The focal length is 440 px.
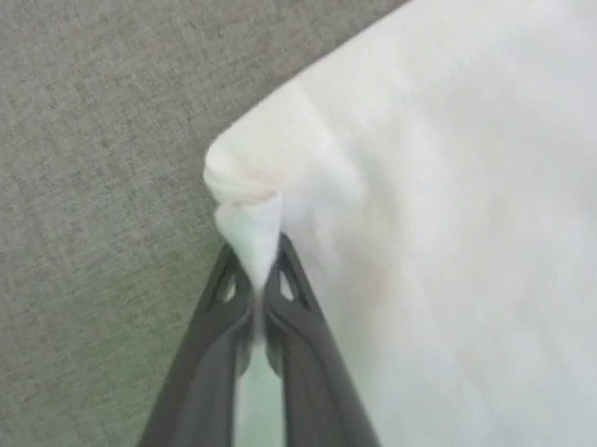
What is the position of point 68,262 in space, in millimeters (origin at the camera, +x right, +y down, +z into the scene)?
(-60, 10, 107)

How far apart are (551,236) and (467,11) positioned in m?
0.056

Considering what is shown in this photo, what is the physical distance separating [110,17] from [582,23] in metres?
0.112

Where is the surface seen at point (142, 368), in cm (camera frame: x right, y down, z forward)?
(-4.0, 3.7, 10.6)

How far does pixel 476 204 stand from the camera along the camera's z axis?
0.107m

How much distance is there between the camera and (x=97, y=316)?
106 mm

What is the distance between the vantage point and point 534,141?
10.7cm

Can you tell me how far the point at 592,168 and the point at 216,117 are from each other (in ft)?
0.292

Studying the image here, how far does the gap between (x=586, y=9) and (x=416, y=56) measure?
39mm

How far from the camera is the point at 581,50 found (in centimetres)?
10.4

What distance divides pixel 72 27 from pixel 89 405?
0.099m

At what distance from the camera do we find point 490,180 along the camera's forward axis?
108mm

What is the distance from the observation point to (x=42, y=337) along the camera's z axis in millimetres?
107

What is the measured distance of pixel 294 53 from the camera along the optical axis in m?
0.106

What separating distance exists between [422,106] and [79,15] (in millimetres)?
90

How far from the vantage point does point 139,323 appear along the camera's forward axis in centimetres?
10.6

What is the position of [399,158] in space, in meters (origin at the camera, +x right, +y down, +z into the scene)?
(0.023, -0.015, 0.106)

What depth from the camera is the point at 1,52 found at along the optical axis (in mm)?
106
